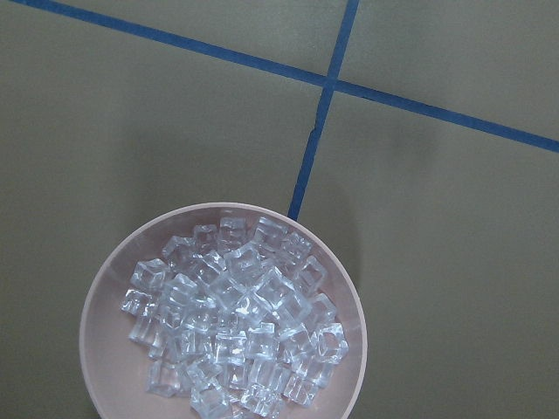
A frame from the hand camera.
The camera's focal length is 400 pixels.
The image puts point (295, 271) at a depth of 0.32 meters.
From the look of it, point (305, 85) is 0.37 meters from the camera.
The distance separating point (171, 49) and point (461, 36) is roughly 0.26 meters.
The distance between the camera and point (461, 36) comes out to 0.37 meters.
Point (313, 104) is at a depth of 0.37 meters.
